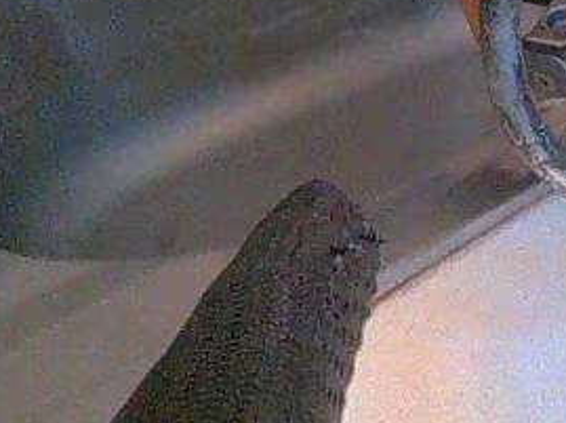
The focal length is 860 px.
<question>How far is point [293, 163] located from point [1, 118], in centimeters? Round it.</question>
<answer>17</answer>
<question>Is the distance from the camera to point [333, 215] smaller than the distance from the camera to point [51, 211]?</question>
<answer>yep</answer>
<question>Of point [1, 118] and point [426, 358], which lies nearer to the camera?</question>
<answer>point [426, 358]</answer>
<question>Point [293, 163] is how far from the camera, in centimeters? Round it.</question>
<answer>54</answer>
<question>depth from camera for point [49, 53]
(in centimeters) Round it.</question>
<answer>51</answer>
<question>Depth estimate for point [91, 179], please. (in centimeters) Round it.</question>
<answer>54</answer>
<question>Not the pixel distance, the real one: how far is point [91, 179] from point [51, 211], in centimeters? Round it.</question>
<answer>3</answer>
